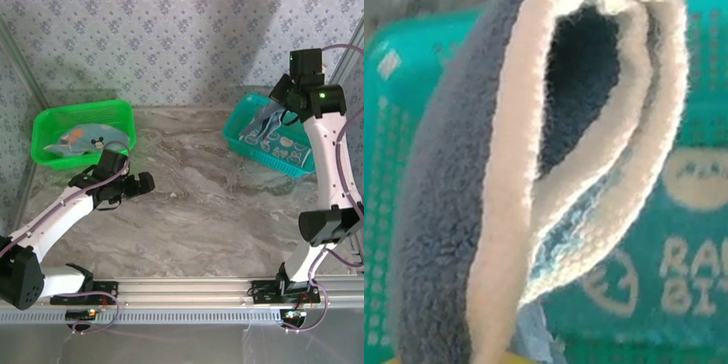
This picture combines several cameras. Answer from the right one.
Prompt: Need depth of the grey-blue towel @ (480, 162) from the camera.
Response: 2.9 inches

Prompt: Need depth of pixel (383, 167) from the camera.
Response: 16.7 inches

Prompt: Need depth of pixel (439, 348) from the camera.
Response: 2.8 inches

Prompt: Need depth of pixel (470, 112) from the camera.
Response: 3.0 inches

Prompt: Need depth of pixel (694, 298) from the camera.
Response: 16.7 inches

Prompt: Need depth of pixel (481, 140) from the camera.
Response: 2.9 inches

